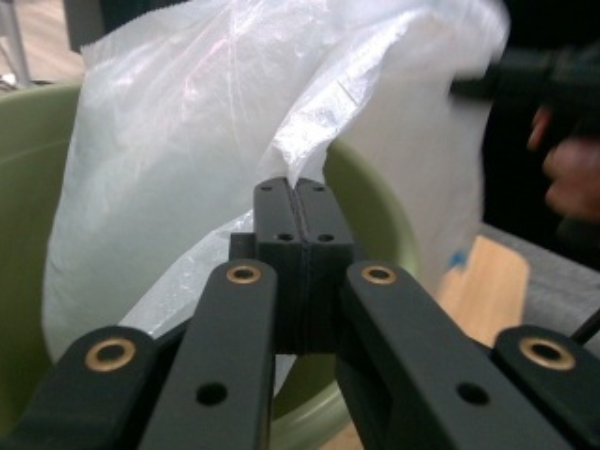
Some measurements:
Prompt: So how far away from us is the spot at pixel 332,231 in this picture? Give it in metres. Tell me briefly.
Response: I'd say 0.091 m.

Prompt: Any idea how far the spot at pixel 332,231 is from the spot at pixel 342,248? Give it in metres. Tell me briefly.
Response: That's roughly 0.006 m.

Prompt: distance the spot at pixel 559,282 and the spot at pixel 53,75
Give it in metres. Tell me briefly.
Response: Estimated: 2.375 m.

